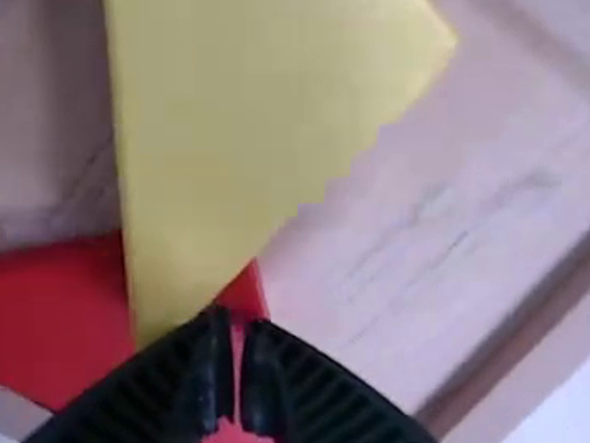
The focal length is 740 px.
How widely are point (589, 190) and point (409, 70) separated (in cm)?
3.9

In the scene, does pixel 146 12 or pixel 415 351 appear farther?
pixel 415 351

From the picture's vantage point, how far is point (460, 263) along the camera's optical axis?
13.4cm

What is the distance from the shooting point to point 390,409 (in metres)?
0.10

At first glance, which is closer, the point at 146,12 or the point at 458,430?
the point at 146,12

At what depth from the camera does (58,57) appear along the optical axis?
12.0 cm

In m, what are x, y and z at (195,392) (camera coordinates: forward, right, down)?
(0.112, -0.015, 0.026)

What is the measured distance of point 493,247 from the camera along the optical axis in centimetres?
13.3

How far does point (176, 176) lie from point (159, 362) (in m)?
0.03

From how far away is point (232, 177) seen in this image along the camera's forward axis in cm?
12.0

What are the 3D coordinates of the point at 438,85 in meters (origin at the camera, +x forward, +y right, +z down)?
(0.121, 0.023, -0.022)

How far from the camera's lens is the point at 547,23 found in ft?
0.38

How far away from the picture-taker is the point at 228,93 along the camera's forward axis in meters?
0.12

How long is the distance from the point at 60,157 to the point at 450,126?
0.07 meters

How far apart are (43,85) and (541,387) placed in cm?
10.6

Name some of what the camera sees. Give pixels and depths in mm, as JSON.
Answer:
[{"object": "yellow triangle", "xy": [240, 75], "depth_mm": 114}, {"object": "tray", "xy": [536, 273], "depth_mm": 135}]

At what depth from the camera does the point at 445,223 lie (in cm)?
13.1
